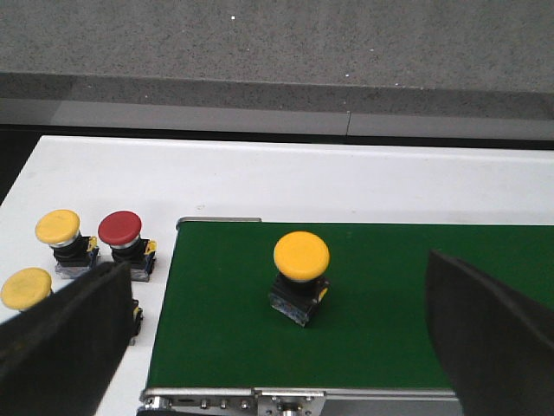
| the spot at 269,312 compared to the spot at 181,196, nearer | The spot at 269,312. |
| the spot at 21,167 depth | 0.56 meters. |
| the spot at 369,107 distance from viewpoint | 0.52 meters. |
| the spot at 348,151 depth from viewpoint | 0.56 meters. |
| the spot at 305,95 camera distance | 0.51 meters. |
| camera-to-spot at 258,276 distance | 0.36 meters. |
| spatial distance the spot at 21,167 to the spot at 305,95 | 0.38 meters. |
